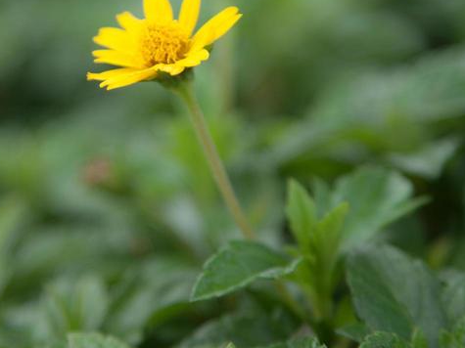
> Whats the length of the flower petal seen at (x=122, y=77)
0.011m.
> Along the viewing direction, how far away is the flower petal seen at (x=122, y=77)?
0.202m.
> What's the camera's distance to the flower stem seen at (x=213, y=157)?
0.213m.
> how far away is the flower stem seen at (x=213, y=157) from the flower petal seen at (x=122, y=77)
0.023m.
